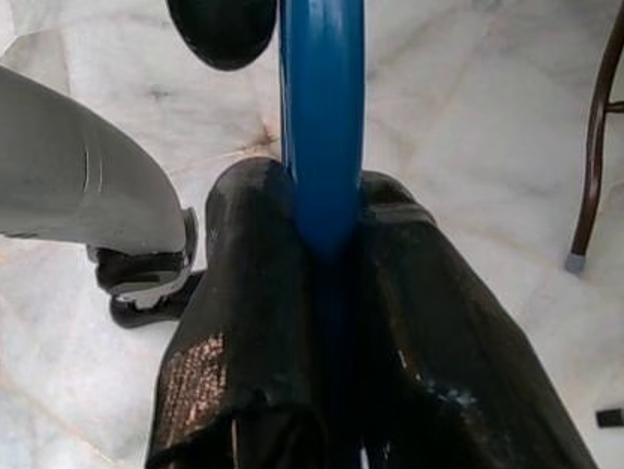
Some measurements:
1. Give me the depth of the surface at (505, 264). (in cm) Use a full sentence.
The camera is separated from the surface at (505, 264) by 85.0 centimetres.
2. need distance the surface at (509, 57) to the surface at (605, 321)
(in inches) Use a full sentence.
The vector from the surface at (509, 57) to the surface at (605, 321) has a length of 17.1 inches.
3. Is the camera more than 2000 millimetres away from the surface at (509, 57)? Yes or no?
No
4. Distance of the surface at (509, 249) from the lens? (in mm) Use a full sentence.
From the lens, the surface at (509, 249) is about 860 millimetres away.
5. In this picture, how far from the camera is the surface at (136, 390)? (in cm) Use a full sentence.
The camera sees the surface at (136, 390) at a depth of 75.8 centimetres.
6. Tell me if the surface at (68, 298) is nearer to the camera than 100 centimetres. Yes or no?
Yes
